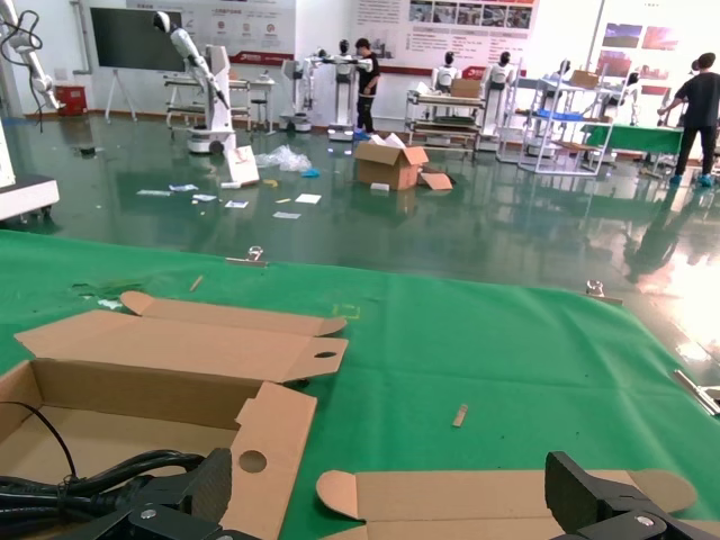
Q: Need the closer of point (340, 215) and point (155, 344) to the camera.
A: point (155, 344)
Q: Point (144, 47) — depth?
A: 5.39 metres
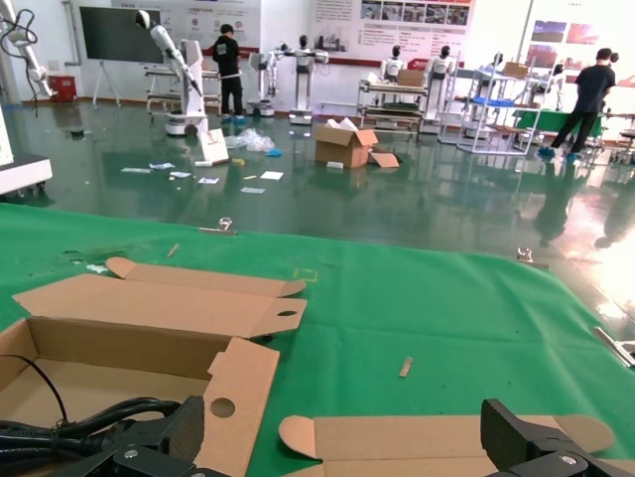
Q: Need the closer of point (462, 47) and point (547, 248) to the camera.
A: point (547, 248)
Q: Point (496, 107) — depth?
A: 4.73 metres
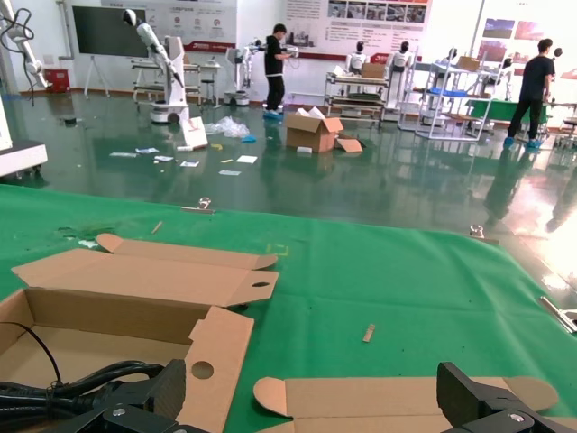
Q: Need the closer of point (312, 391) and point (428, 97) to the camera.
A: point (312, 391)
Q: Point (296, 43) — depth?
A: 5.43 metres
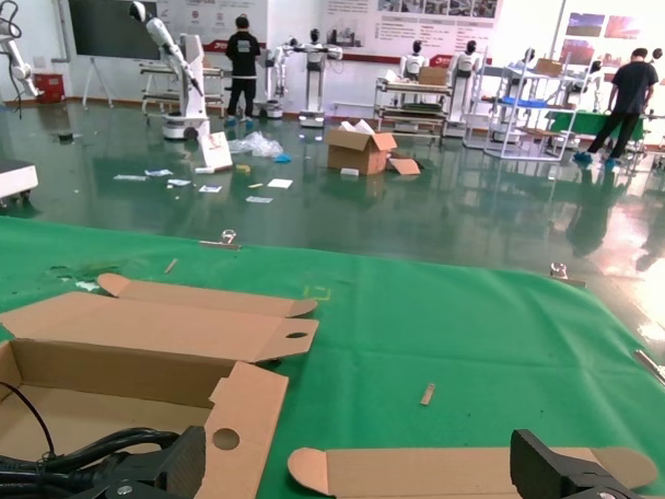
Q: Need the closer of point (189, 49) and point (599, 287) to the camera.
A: point (599, 287)
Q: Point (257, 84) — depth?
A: 5.62 metres
